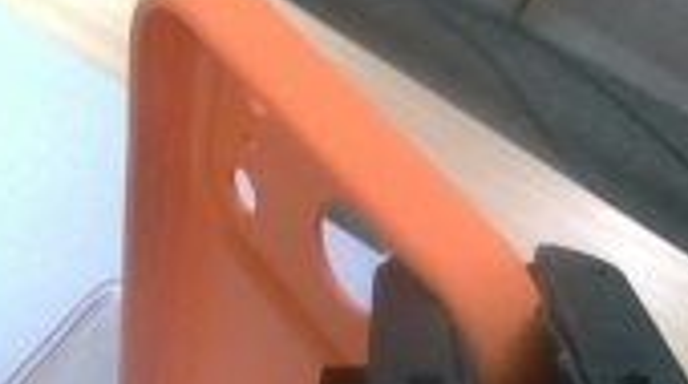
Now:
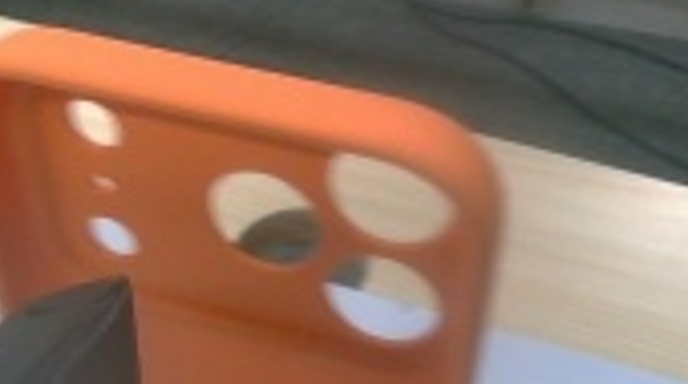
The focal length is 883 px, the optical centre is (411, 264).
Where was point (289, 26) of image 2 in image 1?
out of view
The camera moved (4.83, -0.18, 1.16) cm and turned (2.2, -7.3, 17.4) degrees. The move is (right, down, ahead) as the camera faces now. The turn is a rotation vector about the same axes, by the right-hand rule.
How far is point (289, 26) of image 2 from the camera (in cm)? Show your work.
In image 1: out of view, so can't triangulate
Depth ≈ 150.5 cm
